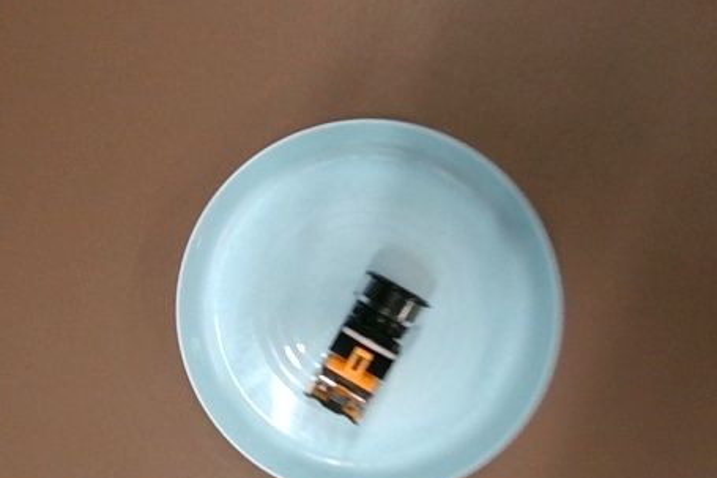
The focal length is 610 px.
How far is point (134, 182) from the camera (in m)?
0.324
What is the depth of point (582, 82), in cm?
29.3
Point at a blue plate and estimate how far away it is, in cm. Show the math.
Position in the image: (347, 197)
Edge pixels: (177, 310), (561, 310)
Span in the image = 561 - 177 = 384 px
Actual span ≈ 18.8 cm
Depth = focal length · actual span / span in the image = 610 · 18.8 / 384 = 29.9 cm
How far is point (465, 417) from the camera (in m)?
0.307
